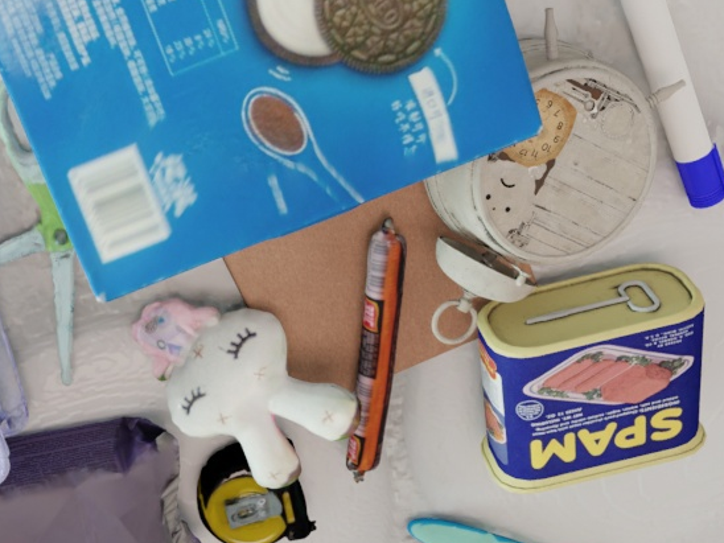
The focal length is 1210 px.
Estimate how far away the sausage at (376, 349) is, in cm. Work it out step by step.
Edge pixels: (388, 219), (361, 480)
Actual size ~ 13.7 cm
Size in pixels = sqrt((388 - 361)**2 + (480 - 219)**2) = 262 px
Depth = focal length * actual size / size in pixels = 1210 * 13.7 / 262 = 63.3 cm
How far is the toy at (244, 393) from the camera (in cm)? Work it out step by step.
Edge pixels: (142, 310), (301, 469)
Actual size ~ 11.5 cm
Size in pixels = sqrt((301 - 142)**2 + (469 - 310)**2) = 225 px
Depth = focal length * actual size / size in pixels = 1210 * 11.5 / 225 = 61.8 cm
